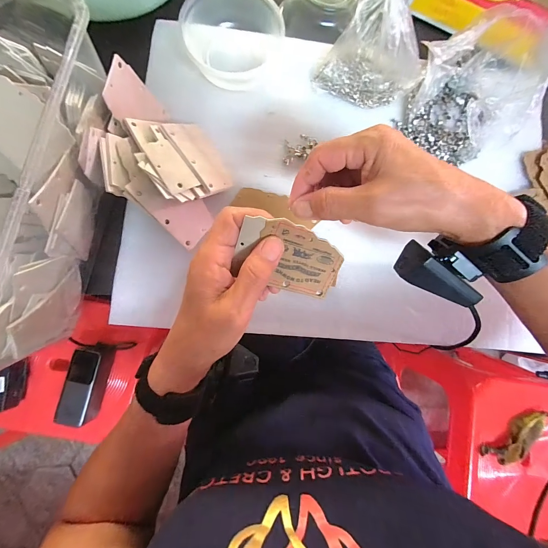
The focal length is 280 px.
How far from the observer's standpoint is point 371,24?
0.291 meters

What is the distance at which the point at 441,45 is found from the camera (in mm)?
280

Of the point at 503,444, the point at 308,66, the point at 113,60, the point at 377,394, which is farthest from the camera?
the point at 503,444

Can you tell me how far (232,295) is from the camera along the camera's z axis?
20.1 cm

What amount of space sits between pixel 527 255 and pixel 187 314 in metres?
0.230

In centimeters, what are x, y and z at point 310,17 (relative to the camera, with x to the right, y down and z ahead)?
(4.5, -31.8, 33.7)

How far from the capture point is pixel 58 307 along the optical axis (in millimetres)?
276

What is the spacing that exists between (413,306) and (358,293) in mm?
68

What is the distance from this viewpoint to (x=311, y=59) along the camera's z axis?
34.3 cm

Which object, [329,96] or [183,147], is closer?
[183,147]

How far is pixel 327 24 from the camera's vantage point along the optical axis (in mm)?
337

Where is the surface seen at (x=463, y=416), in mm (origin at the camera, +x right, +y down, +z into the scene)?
(430, 322, 647)

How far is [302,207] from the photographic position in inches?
8.40

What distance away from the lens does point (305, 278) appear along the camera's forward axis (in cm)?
23.2

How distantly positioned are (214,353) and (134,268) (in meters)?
0.180

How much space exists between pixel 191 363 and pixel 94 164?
206 mm

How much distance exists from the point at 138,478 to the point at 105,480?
3.0 centimetres

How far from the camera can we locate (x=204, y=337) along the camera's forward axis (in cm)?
20.8

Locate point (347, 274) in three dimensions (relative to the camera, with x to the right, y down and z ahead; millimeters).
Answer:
(87, 0, 336)

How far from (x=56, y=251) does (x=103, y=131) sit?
0.394ft

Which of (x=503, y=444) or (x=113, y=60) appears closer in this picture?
(x=113, y=60)

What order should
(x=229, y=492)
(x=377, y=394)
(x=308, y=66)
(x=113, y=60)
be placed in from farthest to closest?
(x=377, y=394) > (x=308, y=66) > (x=113, y=60) > (x=229, y=492)

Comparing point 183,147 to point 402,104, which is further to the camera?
point 402,104
